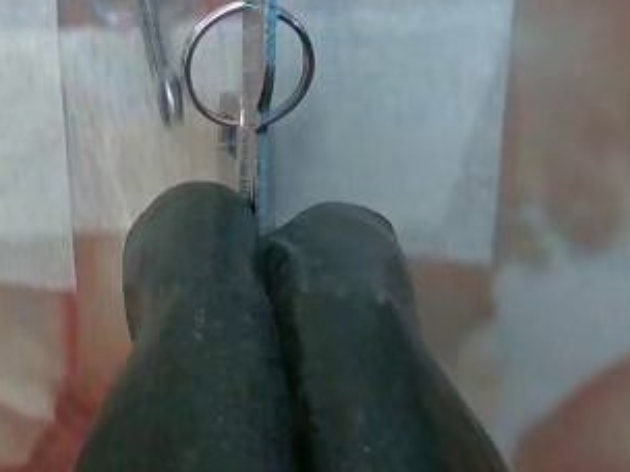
1. Quick one: the surface at (587, 46) or the surface at (521, 336), which is farther out from the camera?
(1) the surface at (521, 336) (2) the surface at (587, 46)
1
2. How far off is the surface at (177, 168) from the small metal hook at (150, 25)?
(1) 0.9 inches (2) 1.6 inches (3) 2.8 inches
1
3. Estimate how far from the lens the small metal hook at (150, 25) is.
(1) 4.8 inches (2) 9.0 inches (3) 17.0 inches (4) 2.5 inches
1
4. I want to know how far the surface at (488, 114) is from the surface at (521, 336).
(1) 7.3 inches (2) 3.3 inches (3) 1.5 inches
3
5. I want to know how far the surface at (177, 168) is from the camera.
(1) 8.5 inches (2) 3.1 inches (3) 5.1 inches
3
6. distance from camera to the surface at (488, 114)?
(1) 20.8 inches (2) 10.2 inches (3) 42.4 inches (4) 5.0 inches
4
7. Camera distance of the surface at (371, 191)?
(1) 2.3 inches (2) 3.5 inches (3) 5.2 inches (4) 1.5 inches
3
8. In this image, is the surface at (237, 152) over 7 inches away from the camera?
(1) Yes (2) No
2
